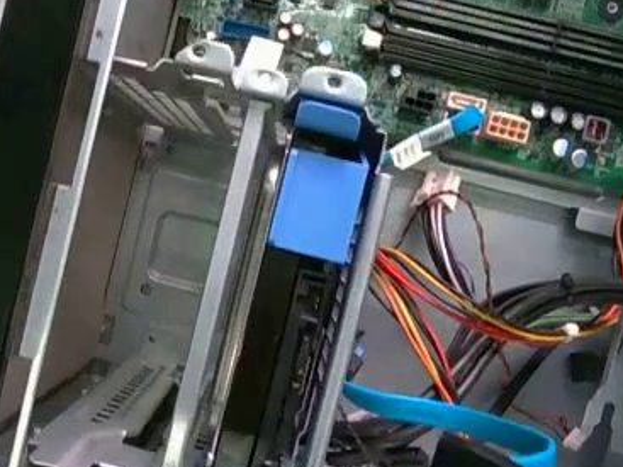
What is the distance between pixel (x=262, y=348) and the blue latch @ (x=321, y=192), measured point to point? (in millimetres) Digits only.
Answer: 45
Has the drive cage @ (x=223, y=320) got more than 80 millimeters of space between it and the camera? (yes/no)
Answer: Yes
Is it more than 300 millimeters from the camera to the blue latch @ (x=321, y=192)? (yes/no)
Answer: No
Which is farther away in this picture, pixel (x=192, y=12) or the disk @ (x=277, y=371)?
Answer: pixel (x=192, y=12)
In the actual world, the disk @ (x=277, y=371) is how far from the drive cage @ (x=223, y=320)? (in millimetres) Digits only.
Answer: 21
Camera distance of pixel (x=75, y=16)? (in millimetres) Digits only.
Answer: 158
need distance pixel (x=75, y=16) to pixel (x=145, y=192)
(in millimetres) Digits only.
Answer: 174
